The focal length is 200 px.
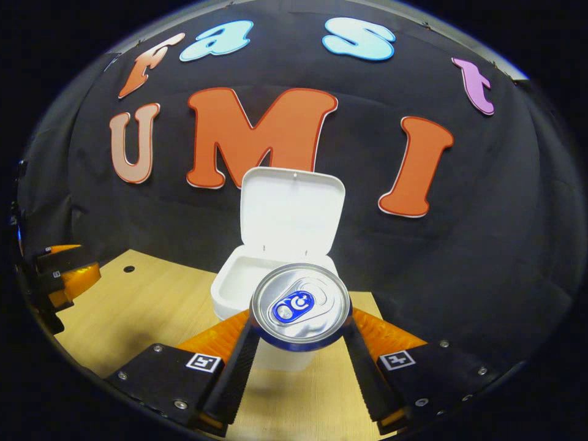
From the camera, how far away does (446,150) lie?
13.83 inches

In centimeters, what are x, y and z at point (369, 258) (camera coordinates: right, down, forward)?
(22.9, 13.1, 55.0)

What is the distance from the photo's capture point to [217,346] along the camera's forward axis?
7.9 centimetres

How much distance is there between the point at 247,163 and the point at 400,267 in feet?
1.882

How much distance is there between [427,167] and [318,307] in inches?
18.80

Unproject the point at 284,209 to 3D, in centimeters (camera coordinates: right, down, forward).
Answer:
(-1.8, -2.4, 36.2)

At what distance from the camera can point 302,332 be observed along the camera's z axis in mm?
85

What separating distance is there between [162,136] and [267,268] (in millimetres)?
483

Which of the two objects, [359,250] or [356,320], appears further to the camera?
[359,250]

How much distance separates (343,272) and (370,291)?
0.543 feet

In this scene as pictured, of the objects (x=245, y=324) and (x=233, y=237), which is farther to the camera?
(x=233, y=237)

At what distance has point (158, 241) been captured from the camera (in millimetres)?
597

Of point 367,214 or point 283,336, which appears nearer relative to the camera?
point 283,336

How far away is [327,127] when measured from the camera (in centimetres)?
37.7

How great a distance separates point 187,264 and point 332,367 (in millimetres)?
617

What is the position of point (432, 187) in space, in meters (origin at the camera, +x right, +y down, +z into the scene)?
(0.358, -0.101, 0.409)

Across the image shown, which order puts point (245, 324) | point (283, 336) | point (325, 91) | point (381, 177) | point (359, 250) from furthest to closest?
point (359, 250) → point (381, 177) → point (325, 91) → point (245, 324) → point (283, 336)

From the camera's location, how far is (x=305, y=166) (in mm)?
422

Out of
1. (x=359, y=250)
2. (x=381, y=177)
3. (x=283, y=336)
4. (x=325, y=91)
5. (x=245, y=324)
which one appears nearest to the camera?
(x=283, y=336)

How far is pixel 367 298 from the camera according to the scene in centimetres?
59.9

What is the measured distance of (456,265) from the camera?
1.470ft

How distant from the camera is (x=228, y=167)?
434 mm

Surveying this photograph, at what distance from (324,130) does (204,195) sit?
351 millimetres
